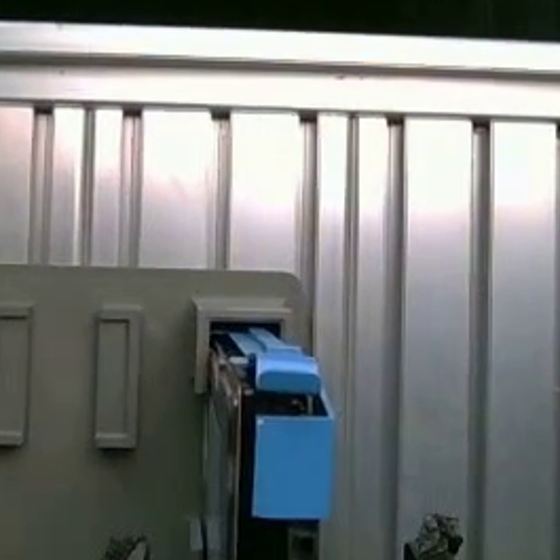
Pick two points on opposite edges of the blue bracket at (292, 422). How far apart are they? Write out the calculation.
Actual size ≈ 2.0 cm
Edge pixels: (254, 427), (332, 418)
Size in the image = √((332 − 254)² + (427 − 418)²) = 79 px
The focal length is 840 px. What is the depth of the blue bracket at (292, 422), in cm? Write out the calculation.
Distance from the camera = focal length × actual size ÷ size in the image = 840 × 2.0 ÷ 79 = 21.3 cm
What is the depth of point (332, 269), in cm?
37.5
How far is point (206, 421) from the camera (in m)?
0.351
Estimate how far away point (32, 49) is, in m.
0.371
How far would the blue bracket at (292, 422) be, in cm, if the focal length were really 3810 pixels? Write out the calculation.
Distance from the camera = focal length × actual size ÷ size in the image = 3810 × 2.0 ÷ 79 = 96.5 cm
